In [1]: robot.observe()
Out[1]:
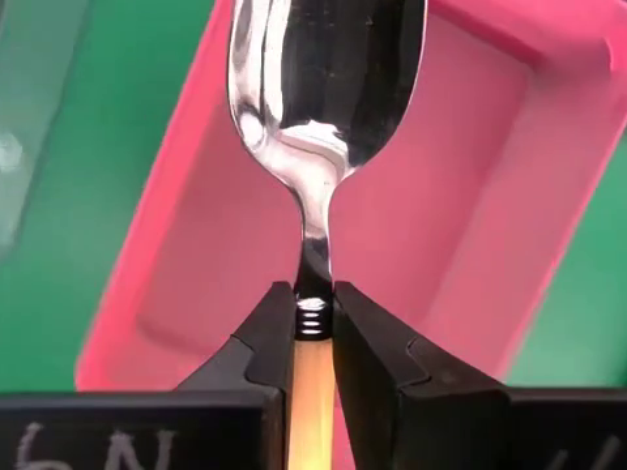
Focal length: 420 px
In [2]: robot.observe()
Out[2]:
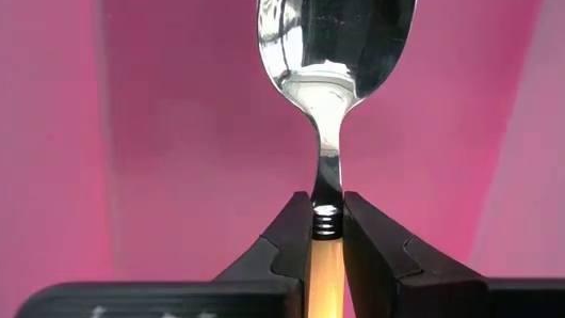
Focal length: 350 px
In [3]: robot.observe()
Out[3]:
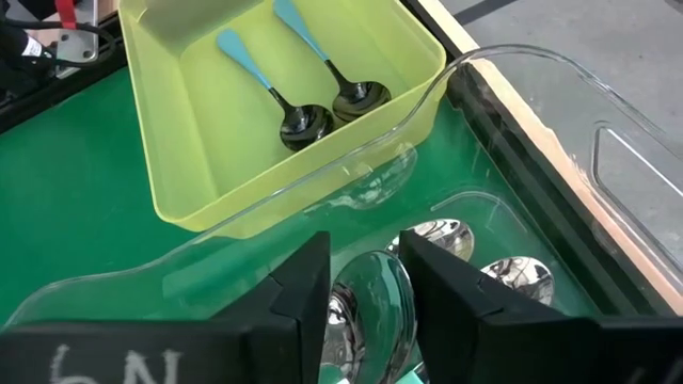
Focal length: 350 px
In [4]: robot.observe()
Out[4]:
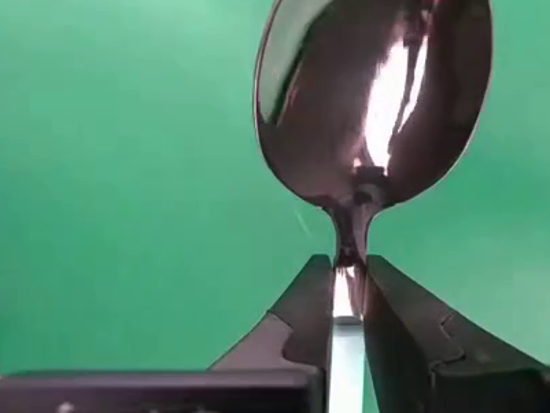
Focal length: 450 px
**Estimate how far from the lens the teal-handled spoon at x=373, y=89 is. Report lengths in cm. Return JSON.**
{"value_cm": 8.7}

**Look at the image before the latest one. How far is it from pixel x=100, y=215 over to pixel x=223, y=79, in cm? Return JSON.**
{"value_cm": 16.2}

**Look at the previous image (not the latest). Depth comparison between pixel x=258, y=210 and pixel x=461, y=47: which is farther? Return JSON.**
{"value": "pixel x=461, y=47"}

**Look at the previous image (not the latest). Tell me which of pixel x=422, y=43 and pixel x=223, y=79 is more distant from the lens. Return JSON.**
{"value": "pixel x=223, y=79"}

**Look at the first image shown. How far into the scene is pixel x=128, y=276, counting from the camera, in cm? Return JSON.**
{"value_cm": 24.4}

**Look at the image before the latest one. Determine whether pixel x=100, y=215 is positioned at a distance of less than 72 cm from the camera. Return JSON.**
{"value": true}

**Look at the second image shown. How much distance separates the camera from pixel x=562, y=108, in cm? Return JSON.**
{"value_cm": 15.5}

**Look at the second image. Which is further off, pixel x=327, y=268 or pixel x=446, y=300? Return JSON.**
{"value": "pixel x=327, y=268"}

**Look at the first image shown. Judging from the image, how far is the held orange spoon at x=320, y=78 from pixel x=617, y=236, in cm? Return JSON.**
{"value_cm": 28.2}

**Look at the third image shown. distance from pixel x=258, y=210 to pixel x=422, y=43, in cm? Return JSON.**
{"value_cm": 14.1}

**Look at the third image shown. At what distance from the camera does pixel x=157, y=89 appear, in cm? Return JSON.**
{"value_cm": 27.7}

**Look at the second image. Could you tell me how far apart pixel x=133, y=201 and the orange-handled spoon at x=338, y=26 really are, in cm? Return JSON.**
{"value_cm": 11.8}

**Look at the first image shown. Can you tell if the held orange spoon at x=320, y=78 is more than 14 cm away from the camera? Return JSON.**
{"value": false}

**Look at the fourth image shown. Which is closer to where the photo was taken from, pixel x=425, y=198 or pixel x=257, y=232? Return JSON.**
{"value": "pixel x=425, y=198"}

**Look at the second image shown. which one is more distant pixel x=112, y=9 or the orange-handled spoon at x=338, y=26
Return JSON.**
{"value": "pixel x=112, y=9"}

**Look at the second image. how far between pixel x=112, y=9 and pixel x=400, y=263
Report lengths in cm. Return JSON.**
{"value_cm": 13.4}

